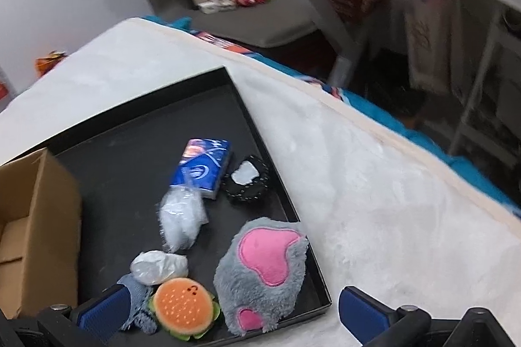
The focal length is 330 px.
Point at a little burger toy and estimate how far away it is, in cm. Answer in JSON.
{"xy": [183, 307], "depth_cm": 27.2}
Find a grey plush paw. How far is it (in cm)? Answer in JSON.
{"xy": [262, 270], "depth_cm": 23.9}
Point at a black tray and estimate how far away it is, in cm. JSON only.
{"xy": [270, 159], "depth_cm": 33.7}
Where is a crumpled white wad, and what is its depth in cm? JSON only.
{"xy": [160, 265], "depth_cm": 28.5}
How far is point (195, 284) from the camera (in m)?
0.284
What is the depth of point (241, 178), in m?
0.345
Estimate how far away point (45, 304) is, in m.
0.249
